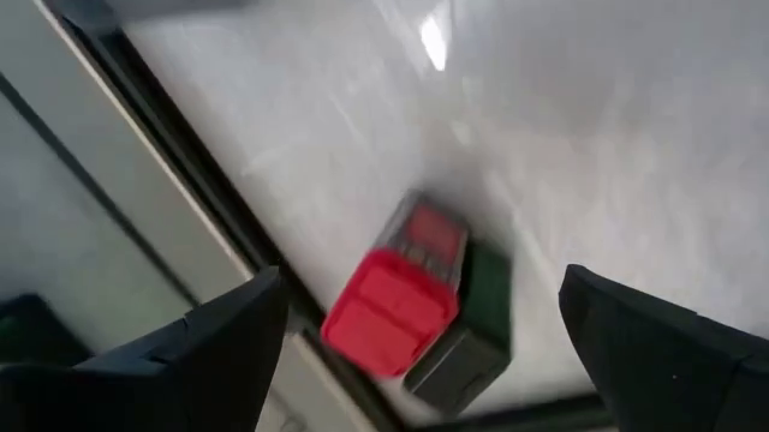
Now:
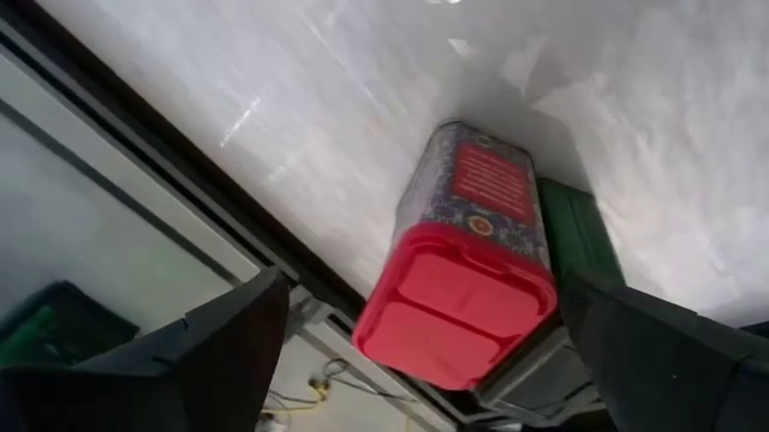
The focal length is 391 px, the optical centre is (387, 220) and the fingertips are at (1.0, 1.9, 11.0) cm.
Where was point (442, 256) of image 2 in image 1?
[387, 271]
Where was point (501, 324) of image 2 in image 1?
[420, 325]
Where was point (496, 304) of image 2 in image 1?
[418, 309]
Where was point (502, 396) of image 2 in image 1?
[419, 387]
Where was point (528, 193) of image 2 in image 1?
[456, 245]
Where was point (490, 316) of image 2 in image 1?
[414, 317]
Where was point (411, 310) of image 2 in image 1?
[363, 306]
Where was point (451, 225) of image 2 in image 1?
[396, 250]
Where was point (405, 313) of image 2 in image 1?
[359, 308]
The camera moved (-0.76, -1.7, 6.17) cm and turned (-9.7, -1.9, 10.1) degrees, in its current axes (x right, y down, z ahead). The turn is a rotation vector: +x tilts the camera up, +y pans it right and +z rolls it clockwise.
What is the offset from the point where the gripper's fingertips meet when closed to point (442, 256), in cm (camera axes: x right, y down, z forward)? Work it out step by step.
In image 1: (387, 271)
Lens distortion: small
Without the rotation = (387, 271) rotated by (9.7, 1.9, -10.1) degrees = (403, 203)
Disparity in y = 203 − 256 = -53 px
Pixels from centre = 203 − 220 = -17 px
Depth = (focal length × move down − pixels from centre × move ahead) / disparity = (391 × (-1.7) − (-17) × 6.17) / (-53) = (-664.7 − (-104.89)) / (-53) = -559.81 / (-53) = 10.6 cm
Right of the camera = (x − centre x) × depth / focal length = (442 − 387) × 10.6 / 391 = 1.5 cm
Down from the camera = (y − centre y) × depth / focal length = (256 − 220) × 10.6 / 391 = 1.0 cm
From the fingertips = (right, down, depth) − fingertips = (1.5, 1.0, 10.6) − (1.0, 1.9, 11.0) = (0.5, -0.9, -0.4) cm
Between the fingers? yes
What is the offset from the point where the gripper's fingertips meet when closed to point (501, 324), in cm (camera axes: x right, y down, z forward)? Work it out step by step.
In image 1: (420, 325)
Lens distortion: small
Without the rotation = (420, 325) rotated by (9.7, 1.9, -10.1) degrees = (444, 249)
Disparity in y = 249 − 324 = -75 px
Pixels from centre = 249 − 220 = 29 px
Depth = (focal length × move down − pixels from centre × move ahead) / disparity = (391 × (-1.7) − 29 × 6.17) / (-75) = (-664.7 − 178.93) / (-75) = -843.63 / (-75) = 11.2 cm
Right of the camera = (x − centre x) × depth / focal length = (501 − 387) × 11.2 / 391 = 3.3 cm
Down from the camera = (y − centre y) × depth / focal length = (324 − 220) × 11.2 / 391 = 3.0 cm
From the fingertips = (right, down, depth) − fingertips = (3.3, 3.0, 11.2) − (1.0, 1.9, 11.0) = (2.3, 1.1, 0.2) cm
Between the fingers? maybe
